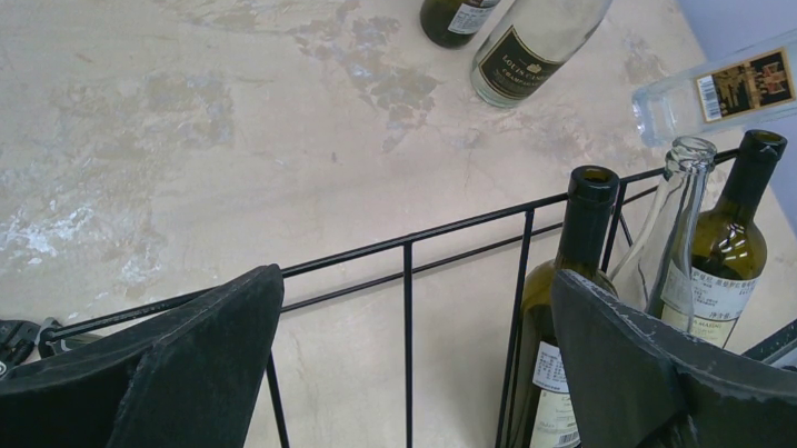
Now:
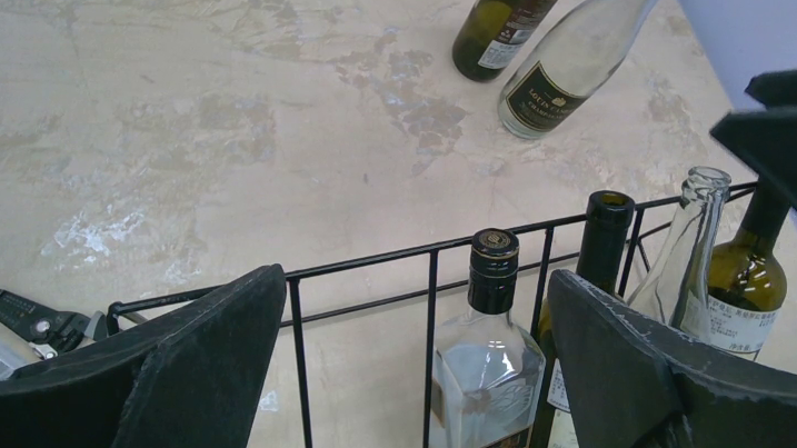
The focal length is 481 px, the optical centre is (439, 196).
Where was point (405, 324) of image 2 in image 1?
[383, 308]
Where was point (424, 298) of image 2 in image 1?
[401, 282]
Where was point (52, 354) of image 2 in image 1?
[1, 366]
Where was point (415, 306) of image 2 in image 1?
[393, 289]
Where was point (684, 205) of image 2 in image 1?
[667, 177]
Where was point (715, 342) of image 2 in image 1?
[697, 313]
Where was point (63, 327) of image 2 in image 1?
[10, 337]
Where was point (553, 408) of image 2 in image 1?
[538, 388]
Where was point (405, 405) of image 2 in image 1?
[387, 390]
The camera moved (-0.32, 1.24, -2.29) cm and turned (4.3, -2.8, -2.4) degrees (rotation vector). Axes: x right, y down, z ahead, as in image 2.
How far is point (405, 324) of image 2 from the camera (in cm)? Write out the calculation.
In image 1: (383, 308)
Lens distortion: small
Corrected for the turn = (383, 308) rotated by (-4.3, 2.8, 2.4) degrees = (400, 344)
Parallax in y = 344 - 324 = 20 px
Pixels from centre = 344 - 196 = 148 px
Depth = (focal length * move down - pixels from centre * move ahead) / parallax = (481 * 1.24 - 148 * (-2.29)) / 20 = (596.44 - (-338.92)) / 20 = 935.36 / 20 = 46.8 cm
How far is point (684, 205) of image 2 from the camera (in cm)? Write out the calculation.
In image 1: (667, 177)
Lens distortion: small
Corrected for the turn = (667, 177) rotated by (-4.3, 2.8, 2.4) degrees = (696, 223)
Parallax in y = 223 - 205 = 18 px
Pixels from centre = 223 - 196 = 27 px
Depth = (focal length * move down - pixels from centre * move ahead) / parallax = (481 * 1.24 - 27 * (-2.29)) / 18 = (596.44 - (-61.83)) / 18 = 658.27 / 18 = 36.6 cm
